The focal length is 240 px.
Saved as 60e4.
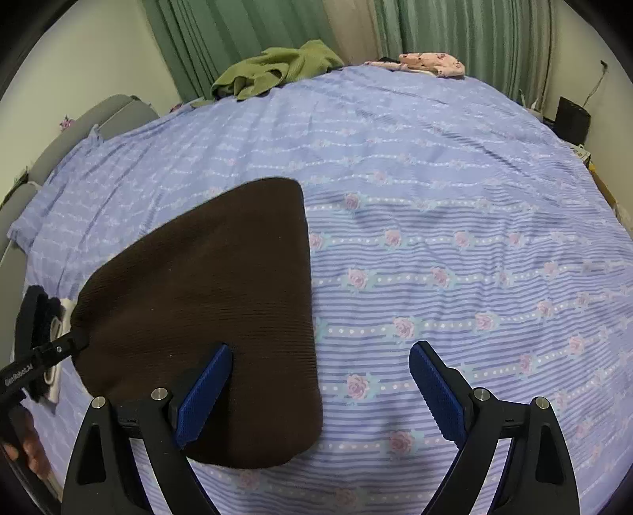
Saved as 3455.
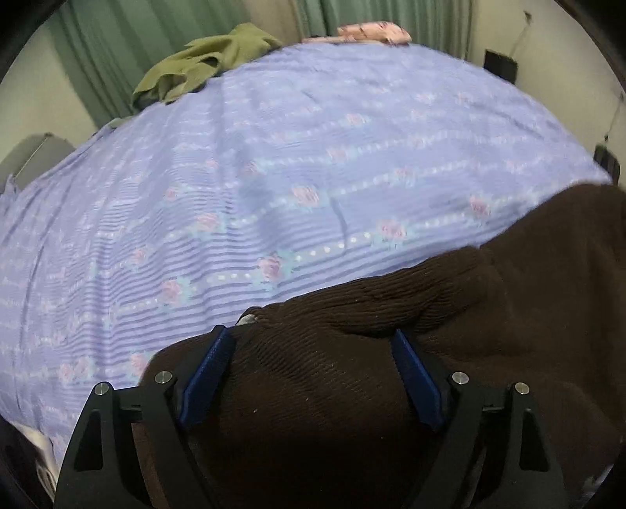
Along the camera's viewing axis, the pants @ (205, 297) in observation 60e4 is 13.3 cm out.
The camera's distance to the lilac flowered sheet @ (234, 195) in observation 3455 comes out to 19.8 cm.
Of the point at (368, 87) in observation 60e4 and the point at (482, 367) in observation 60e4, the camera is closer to the point at (482, 367) in observation 60e4.
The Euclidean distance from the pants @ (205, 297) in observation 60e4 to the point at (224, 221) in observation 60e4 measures 5.7 cm.
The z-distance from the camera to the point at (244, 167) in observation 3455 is 21.5 cm.
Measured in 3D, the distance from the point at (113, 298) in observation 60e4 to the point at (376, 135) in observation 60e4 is 42.5 cm.
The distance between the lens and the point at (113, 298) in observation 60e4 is 14.1 cm.
